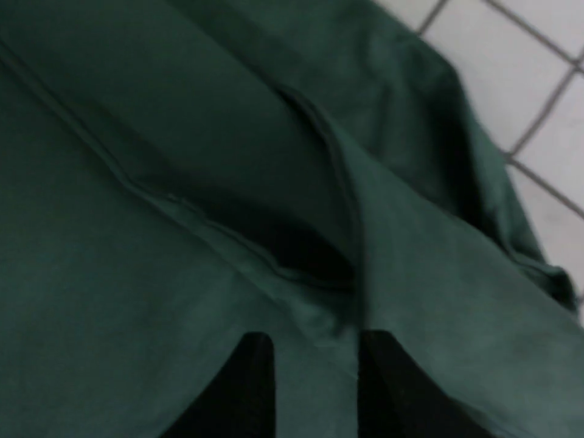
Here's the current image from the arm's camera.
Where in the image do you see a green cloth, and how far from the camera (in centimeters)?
(52, 243), 22cm
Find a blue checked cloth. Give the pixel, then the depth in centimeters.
I can't spot any blue checked cloth.
